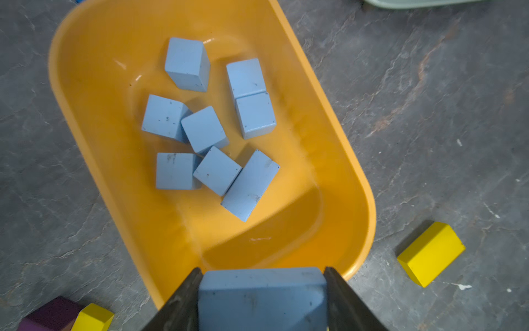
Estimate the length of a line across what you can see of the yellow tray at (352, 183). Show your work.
True size ≈ 17.0 cm
Edge pixels: (102, 195), (322, 90)
Apparent size = sqrt((322 - 102)^2 + (195 - 90)^2) = 244 px
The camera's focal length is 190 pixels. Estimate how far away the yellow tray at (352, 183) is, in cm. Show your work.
Depth = focal length * true size / apparent size = 190 * 17.0 / 244 = 13.2 cm
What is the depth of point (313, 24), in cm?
20.8
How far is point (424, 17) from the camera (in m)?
0.219
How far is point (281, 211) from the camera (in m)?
0.191
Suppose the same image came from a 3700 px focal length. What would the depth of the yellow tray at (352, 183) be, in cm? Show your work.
Depth = focal length * true size / apparent size = 3700 * 17.0 / 244 = 257.8 cm
